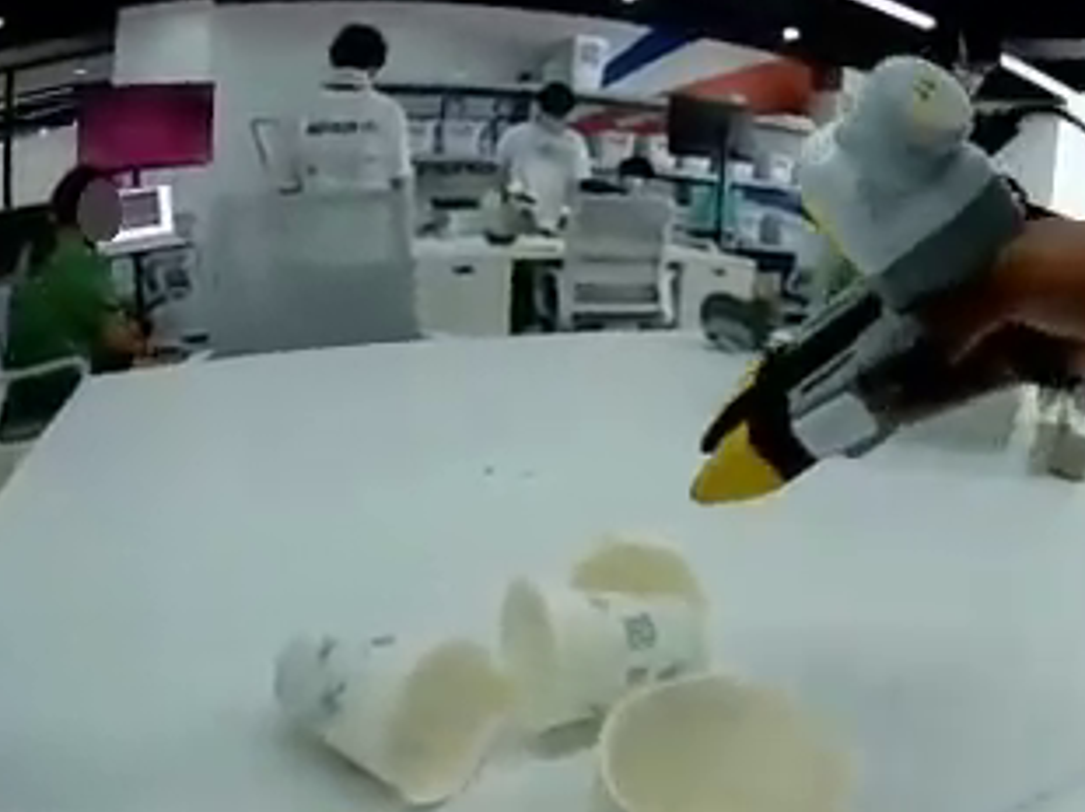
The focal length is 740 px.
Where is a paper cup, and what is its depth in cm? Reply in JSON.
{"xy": [411, 708], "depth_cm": 28.9}
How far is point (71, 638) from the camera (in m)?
0.377
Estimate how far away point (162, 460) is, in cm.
65.0
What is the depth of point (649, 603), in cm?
36.0
